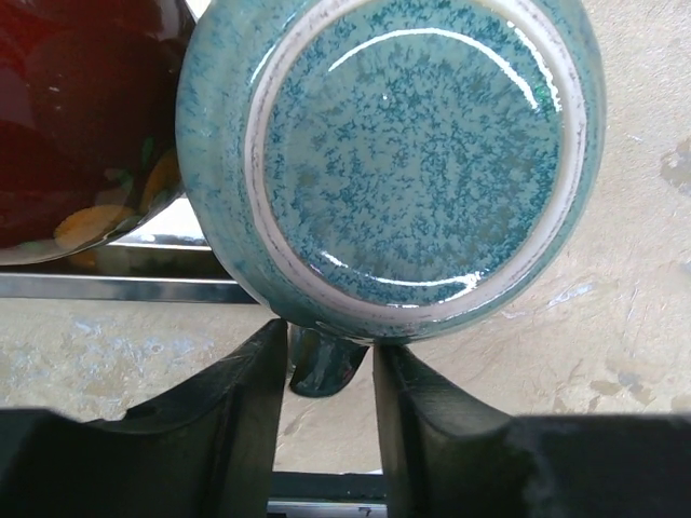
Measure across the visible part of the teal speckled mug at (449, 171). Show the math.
Actual size ~ 8.6 cm
Edges: (181, 171), (596, 171)
Size in pixels = 596 - 181 = 415 px
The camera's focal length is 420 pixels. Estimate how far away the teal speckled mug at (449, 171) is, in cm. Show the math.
Depth = focal length * actual size / size in pixels = 420 * 8.6 / 415 = 8.7 cm
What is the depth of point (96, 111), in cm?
8.3
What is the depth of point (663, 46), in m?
0.165
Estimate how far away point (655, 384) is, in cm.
22.8
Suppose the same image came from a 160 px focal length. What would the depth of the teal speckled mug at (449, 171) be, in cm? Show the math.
Depth = focal length * actual size / size in pixels = 160 * 8.6 / 415 = 3.3 cm
